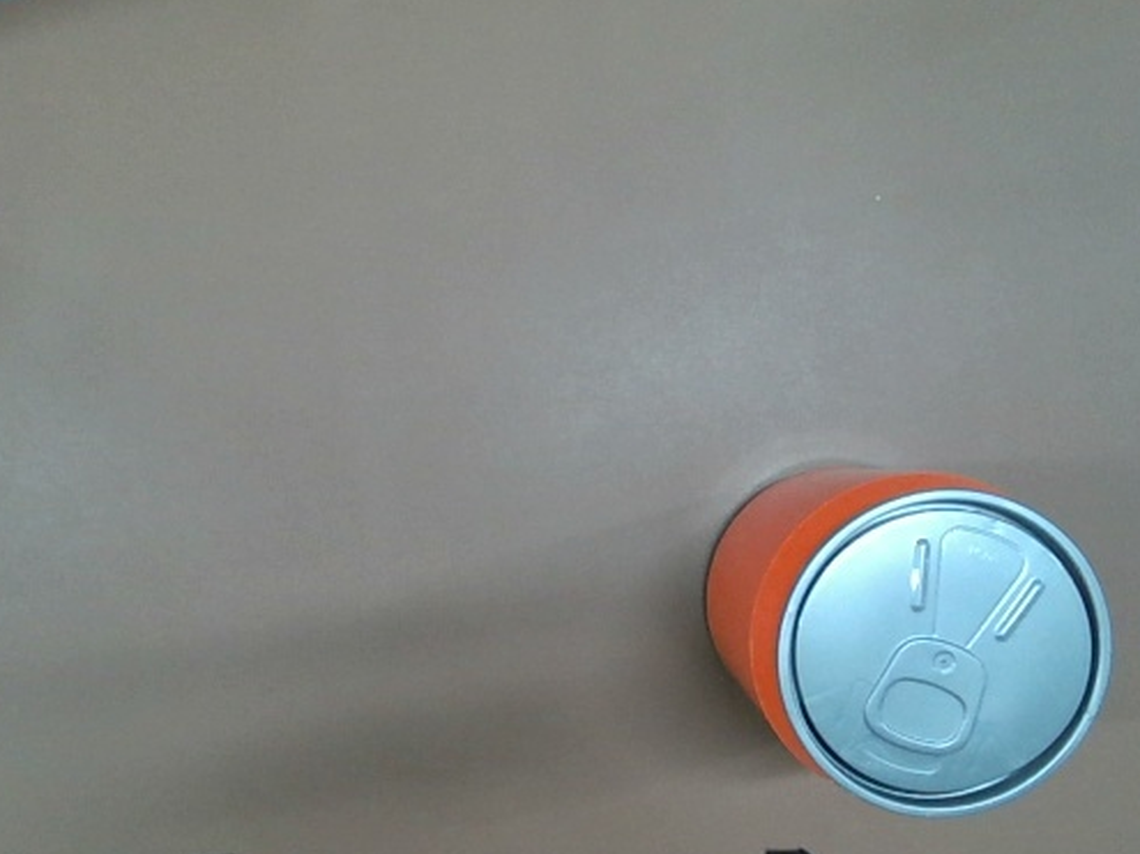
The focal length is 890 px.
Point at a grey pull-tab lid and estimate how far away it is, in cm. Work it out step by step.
Pixel: (943, 652)
Opposite edges: (826, 770), (1062, 534)
Size in the image = sqrt((1062 - 826)^2 + (770 - 534)^2) = 334 px
Real size ≈ 16.5 cm
Depth = focal length * real size / size in the image = 890 * 16.5 / 334 = 44.0 cm
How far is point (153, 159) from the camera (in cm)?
62.6
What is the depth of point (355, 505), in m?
0.648
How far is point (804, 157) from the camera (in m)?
0.615
